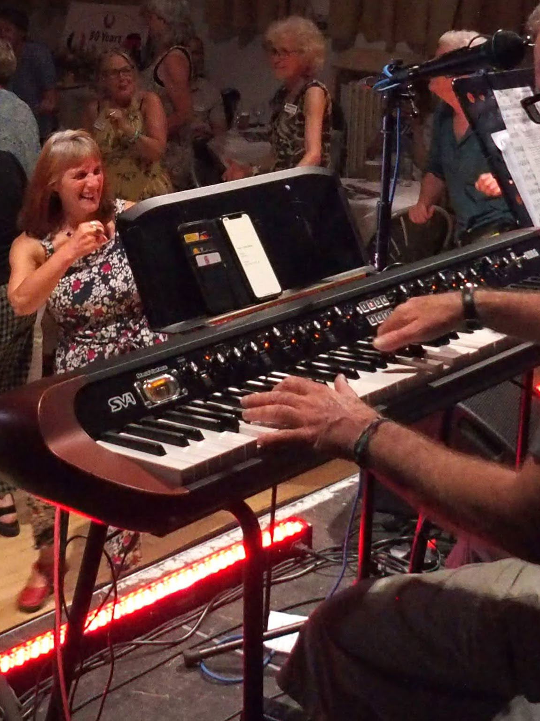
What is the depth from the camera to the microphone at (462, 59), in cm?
227.0
